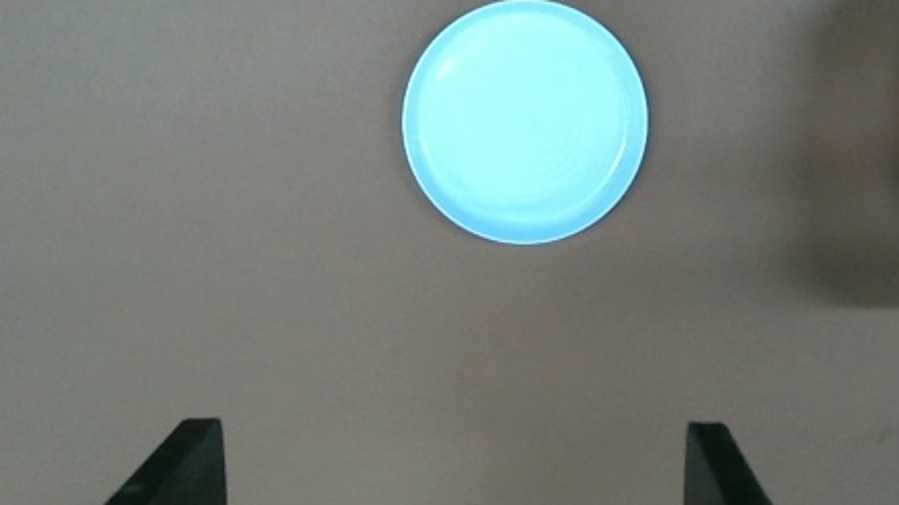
Query: From the end effector's own viewpoint, up or down to point at the light blue plate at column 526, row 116?
Result: Up
Query: Which direction and how far sideways to align the fingertips with the light blue plate?
Result: Right by 2.7 cm
